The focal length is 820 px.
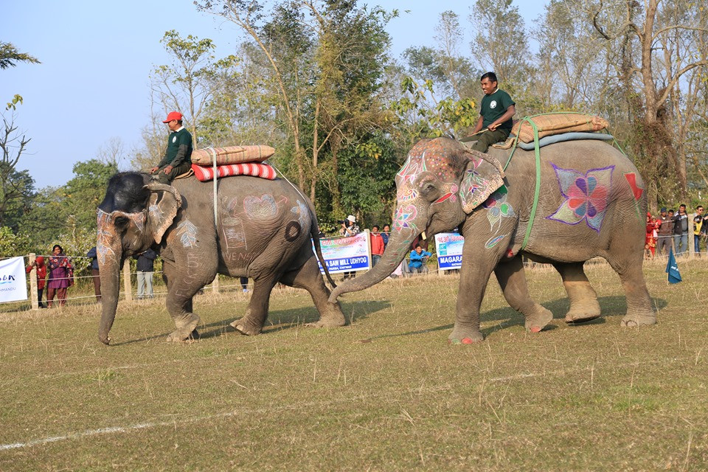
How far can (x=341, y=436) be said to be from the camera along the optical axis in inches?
200

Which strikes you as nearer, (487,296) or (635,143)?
(487,296)

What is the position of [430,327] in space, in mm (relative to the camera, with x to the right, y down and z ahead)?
(992, 1194, 10656)

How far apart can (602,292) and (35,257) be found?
41.8ft

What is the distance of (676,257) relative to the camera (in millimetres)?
23141

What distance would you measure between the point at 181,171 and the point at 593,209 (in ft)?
17.7

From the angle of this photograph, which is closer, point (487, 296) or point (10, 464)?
point (10, 464)

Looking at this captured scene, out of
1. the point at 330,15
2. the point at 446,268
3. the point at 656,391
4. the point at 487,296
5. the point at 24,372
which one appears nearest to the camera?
the point at 656,391

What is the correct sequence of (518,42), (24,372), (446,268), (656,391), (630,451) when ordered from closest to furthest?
1. (630,451)
2. (656,391)
3. (24,372)
4. (446,268)
5. (518,42)

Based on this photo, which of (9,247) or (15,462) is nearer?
(15,462)

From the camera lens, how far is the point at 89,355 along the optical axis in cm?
980

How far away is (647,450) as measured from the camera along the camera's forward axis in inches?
175

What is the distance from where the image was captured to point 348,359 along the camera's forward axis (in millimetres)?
8086

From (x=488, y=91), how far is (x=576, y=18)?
136ft

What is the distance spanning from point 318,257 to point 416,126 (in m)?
23.5

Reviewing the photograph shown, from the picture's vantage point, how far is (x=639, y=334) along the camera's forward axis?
8719mm

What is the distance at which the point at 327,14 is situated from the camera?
33219 mm

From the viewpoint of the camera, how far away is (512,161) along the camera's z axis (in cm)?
923

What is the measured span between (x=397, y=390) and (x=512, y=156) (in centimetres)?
392

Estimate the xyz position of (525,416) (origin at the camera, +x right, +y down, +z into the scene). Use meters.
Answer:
(1.11, 1.16, 5.29)

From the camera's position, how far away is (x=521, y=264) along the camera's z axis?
31.8ft

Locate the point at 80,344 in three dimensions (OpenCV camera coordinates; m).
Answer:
(-3.74, 1.48, 11.21)

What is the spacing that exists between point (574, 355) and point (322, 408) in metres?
2.75
